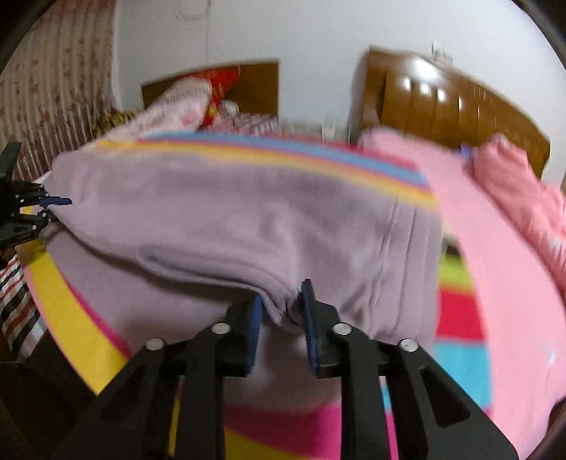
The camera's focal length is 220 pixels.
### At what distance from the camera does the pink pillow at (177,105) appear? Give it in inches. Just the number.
44.5

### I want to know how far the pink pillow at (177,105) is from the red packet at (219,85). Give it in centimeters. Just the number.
33.8

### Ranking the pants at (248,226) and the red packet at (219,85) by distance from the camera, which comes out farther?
red packet

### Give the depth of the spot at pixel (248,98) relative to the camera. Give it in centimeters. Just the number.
143.8

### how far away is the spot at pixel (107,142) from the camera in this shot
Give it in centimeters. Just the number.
58.9

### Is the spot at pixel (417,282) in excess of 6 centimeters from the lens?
Yes.

